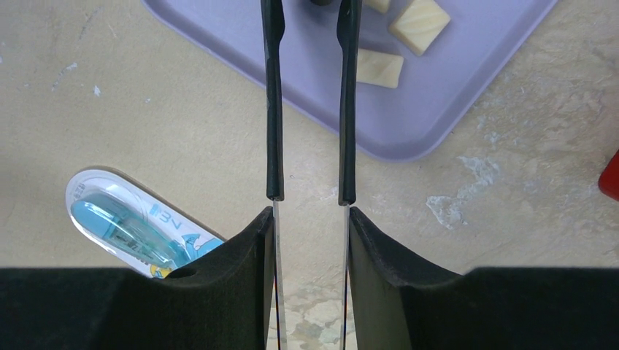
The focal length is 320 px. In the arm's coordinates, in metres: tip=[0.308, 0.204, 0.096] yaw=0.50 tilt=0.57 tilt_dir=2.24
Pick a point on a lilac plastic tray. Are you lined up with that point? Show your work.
Lilac plastic tray: at (409, 116)
Spot straight below the gripper: (325, 162)
Offset right in the image: about 0.055 m
Offset up in the image: about 0.035 m
Image right, in the arm's axes = (cos(yaw), sin(yaw)) = (cos(0.50), sin(0.50)) = (0.878, 0.479)
Image up, in the arm's axes = (-sin(yaw), cos(yaw)) = (-0.479, 0.878)
Move = offset right * image right + offset up * image up = 0.055 * (0.878, 0.479) + 0.035 * (-0.479, 0.878) = (0.032, 0.057) m
Goal = tip + move = (0.308, 0.204) + (0.032, 0.057) = (0.340, 0.261) m
Length of the move = sqrt(0.032^2 + 0.057^2) = 0.065 m
Lined up (within 0.02 m)? 0.065 >= 0.02, so no
